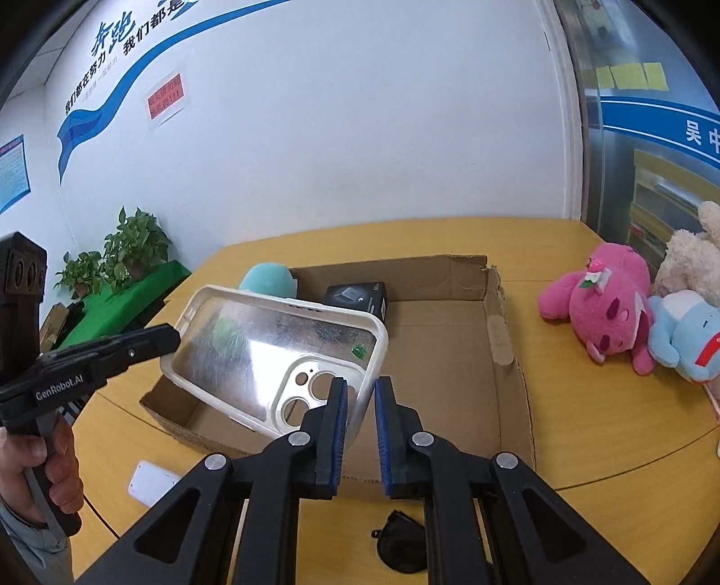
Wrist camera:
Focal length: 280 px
lens-to-box near column 504, row 342 distance - 27cm.
the yellow table near column 585, row 428 distance from lens - 22cm.
sensor-to-black pouch near column 400, row 540 distance - 17cm.
the phone case near column 270, row 342 depth (from camera) - 16cm.
estimated depth of the spot at column 546, row 358 - 32cm.
sensor-to-spot at column 226, row 108 distance - 68cm.
range to the spot at column 473, row 247 - 61cm.
